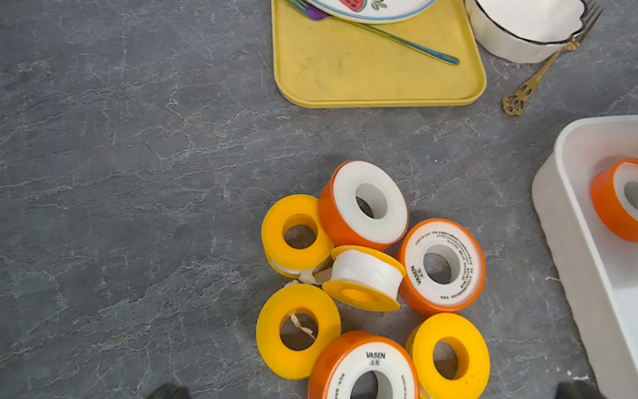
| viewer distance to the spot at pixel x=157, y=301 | 315 mm |
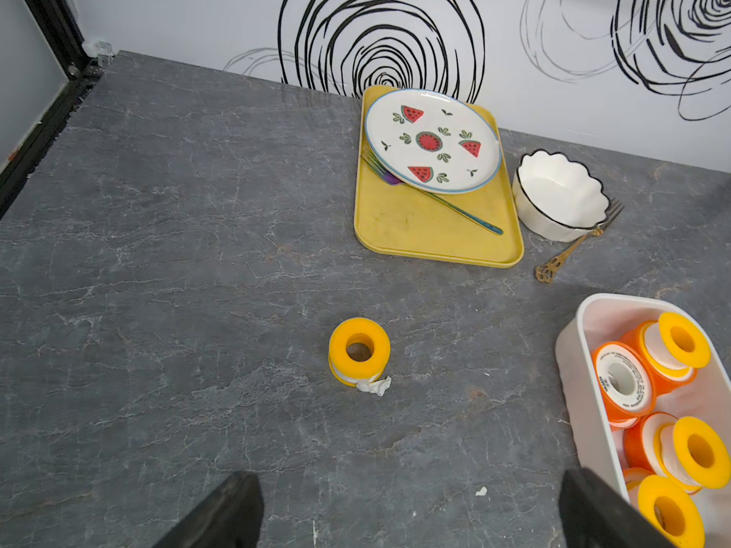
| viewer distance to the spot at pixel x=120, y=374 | 338 mm |
